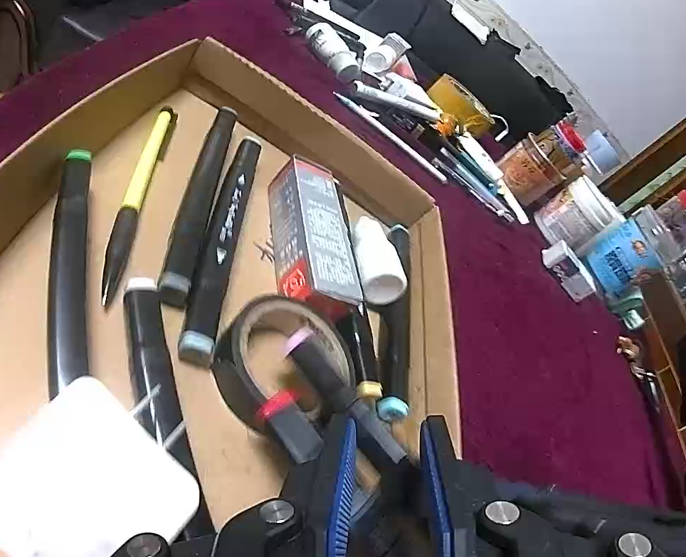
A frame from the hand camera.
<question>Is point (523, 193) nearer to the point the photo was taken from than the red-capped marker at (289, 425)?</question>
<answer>nope</answer>
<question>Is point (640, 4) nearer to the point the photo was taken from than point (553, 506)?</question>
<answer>nope</answer>
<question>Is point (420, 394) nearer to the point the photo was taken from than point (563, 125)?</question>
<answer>yep</answer>
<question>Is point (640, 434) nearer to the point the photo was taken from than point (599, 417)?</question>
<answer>nope</answer>
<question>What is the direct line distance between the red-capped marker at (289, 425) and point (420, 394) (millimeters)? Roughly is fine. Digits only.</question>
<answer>92</answer>
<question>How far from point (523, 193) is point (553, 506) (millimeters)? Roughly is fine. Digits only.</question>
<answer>549</answer>
